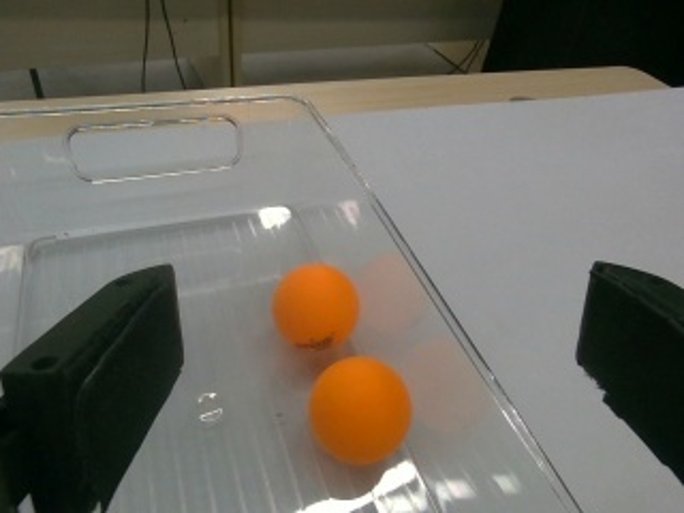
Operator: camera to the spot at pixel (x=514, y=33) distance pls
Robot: 131.1 cm.
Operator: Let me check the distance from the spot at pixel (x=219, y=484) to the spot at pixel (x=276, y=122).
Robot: 18.2 cm.
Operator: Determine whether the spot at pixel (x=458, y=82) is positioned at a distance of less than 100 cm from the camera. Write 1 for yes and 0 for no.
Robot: 1
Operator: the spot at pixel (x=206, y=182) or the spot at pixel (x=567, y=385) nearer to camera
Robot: The spot at pixel (x=567, y=385).
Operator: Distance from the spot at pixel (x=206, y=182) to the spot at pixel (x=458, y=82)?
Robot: 34.3 cm.
